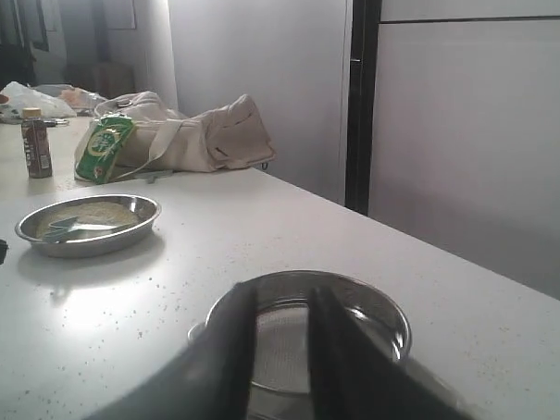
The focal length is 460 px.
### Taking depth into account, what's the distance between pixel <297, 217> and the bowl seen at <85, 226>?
0.40 m

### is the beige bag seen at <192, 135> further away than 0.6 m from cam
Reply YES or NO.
YES

